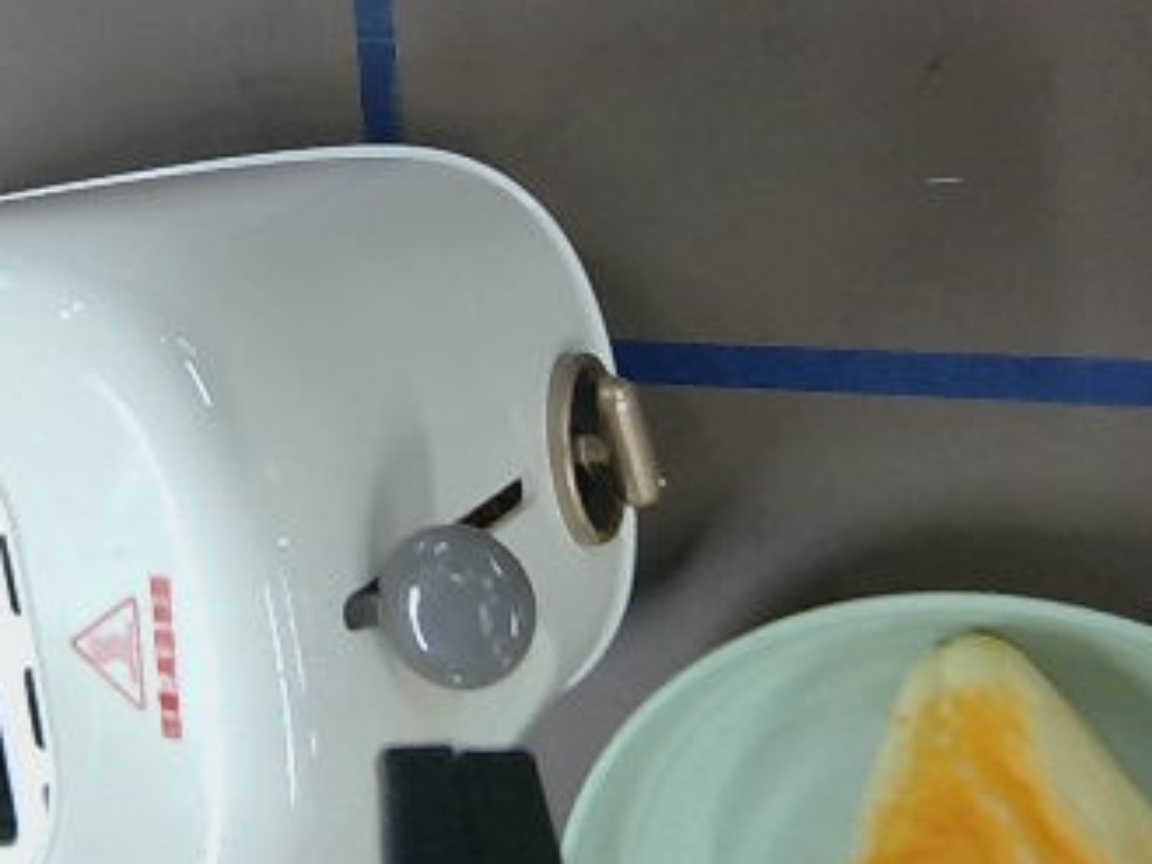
Prompt: The toaster at 285,435 doesn't move. Which way, right or left, does the green plate at 716,820 need to travel in the image to reach it?
Response: left

Prompt: Picture-wise, does getting the small silvery knob at 456,610 to the green plate at 716,820 require moving it down or up?
Response: down

Prompt: If a person carried the toaster at 285,435 to the green plate at 716,820, would they be moving it farther from the camera or closer to the camera?
Response: farther

